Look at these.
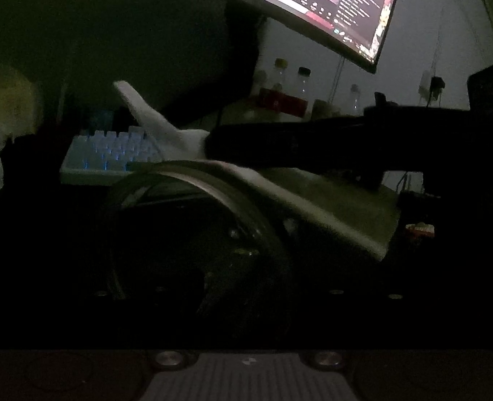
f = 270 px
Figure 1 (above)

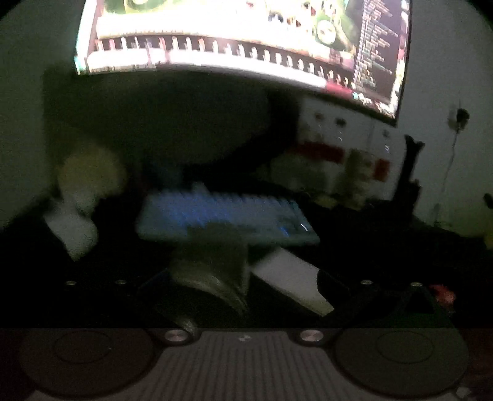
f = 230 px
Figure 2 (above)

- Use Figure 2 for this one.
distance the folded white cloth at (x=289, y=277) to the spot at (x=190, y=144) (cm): 40.1
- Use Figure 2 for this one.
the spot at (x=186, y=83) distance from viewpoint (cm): 47.6
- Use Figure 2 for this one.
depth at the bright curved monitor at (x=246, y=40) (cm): 26.9
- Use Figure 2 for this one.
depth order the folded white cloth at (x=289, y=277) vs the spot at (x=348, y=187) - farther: spot at (x=348, y=187)
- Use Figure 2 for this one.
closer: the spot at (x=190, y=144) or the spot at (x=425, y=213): spot at (x=190, y=144)
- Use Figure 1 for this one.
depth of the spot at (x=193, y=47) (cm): 48.4
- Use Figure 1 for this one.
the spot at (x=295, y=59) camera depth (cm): 61.6
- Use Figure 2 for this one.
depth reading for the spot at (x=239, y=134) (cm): 57.1
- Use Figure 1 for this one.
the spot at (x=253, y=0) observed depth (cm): 28.2
